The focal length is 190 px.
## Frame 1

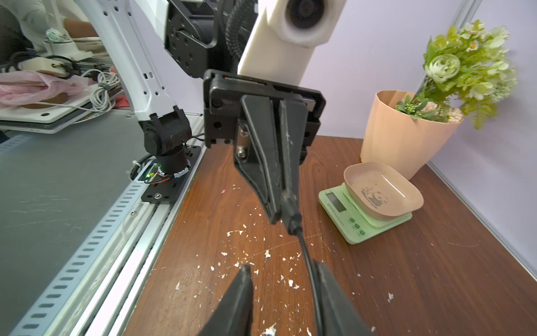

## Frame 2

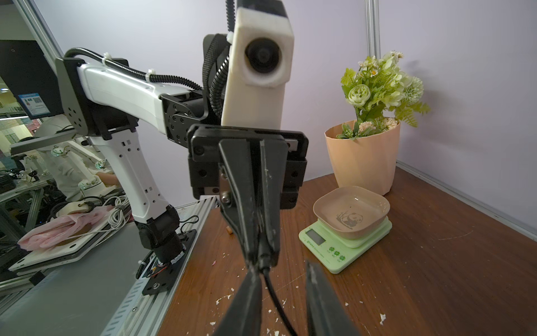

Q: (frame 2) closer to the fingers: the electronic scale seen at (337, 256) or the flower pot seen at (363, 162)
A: electronic scale
